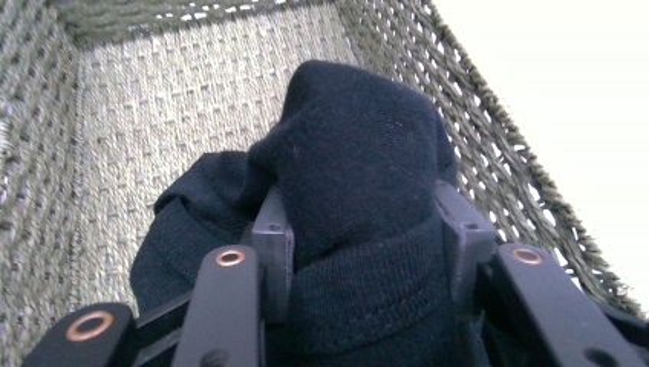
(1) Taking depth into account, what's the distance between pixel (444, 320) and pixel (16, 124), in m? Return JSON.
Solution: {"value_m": 0.255}
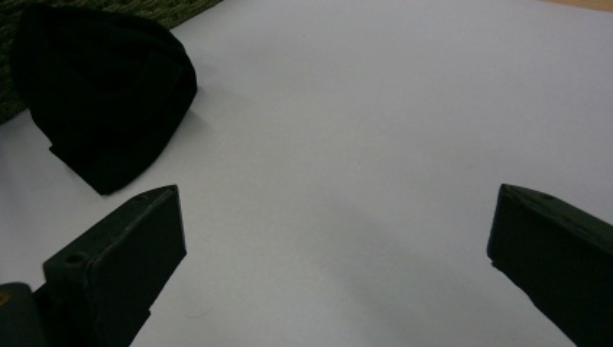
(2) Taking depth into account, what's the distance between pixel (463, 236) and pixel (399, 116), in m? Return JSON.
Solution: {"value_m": 0.106}
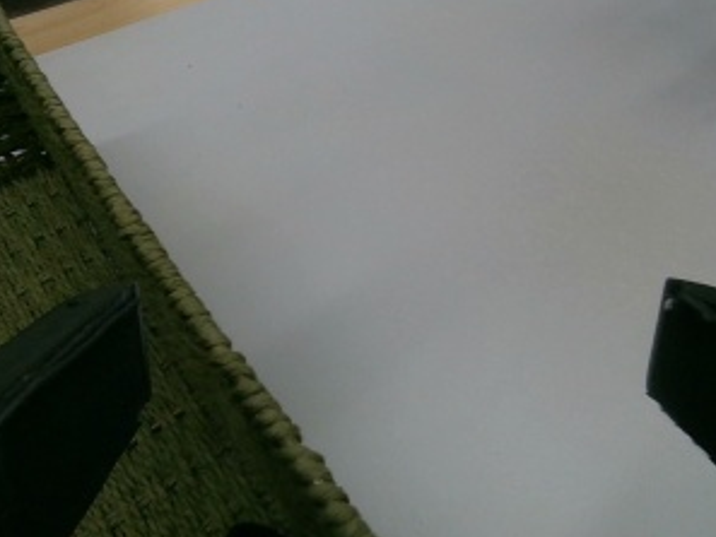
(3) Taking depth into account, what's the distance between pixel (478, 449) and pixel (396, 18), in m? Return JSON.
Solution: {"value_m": 0.340}
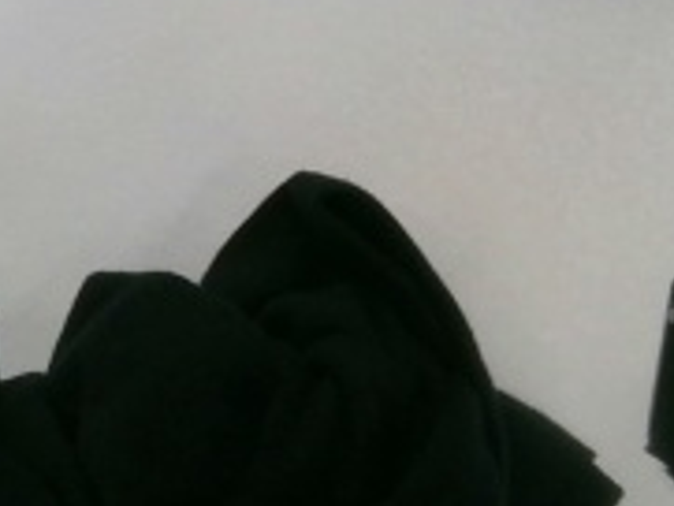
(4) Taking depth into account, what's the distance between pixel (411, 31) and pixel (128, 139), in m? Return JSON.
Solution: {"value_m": 0.102}
